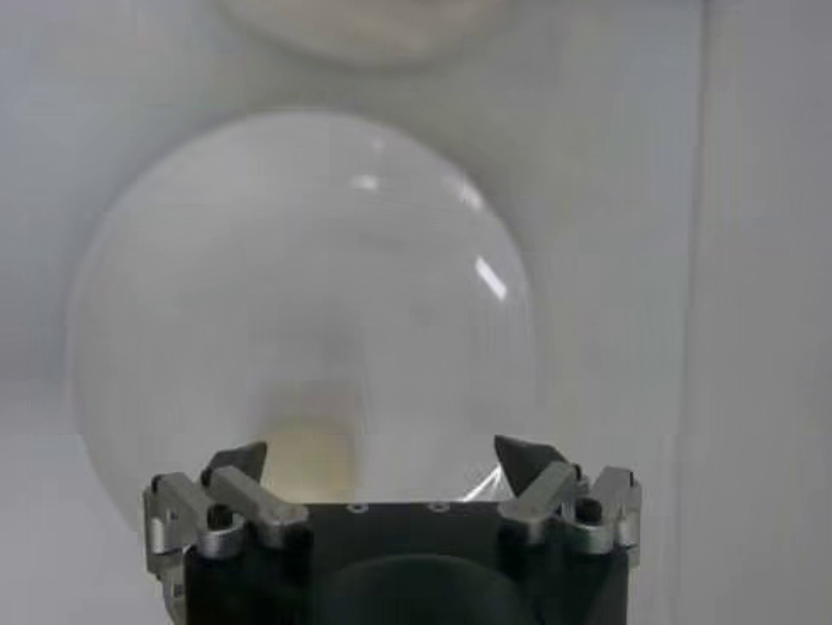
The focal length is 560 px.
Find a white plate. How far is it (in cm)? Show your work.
Position in the image: (299, 313)
Endpoints: (68, 325), (529, 294)
Size in the image = sqrt((529 - 68)^2 + (325 - 294)^2) = 462 px
True size ≈ 30.4 cm
Depth = focal length * true size / size in the image = 560 * 30.4 / 462 = 36.8 cm
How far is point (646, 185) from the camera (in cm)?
47.0
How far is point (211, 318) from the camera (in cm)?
36.0
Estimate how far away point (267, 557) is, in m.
0.145
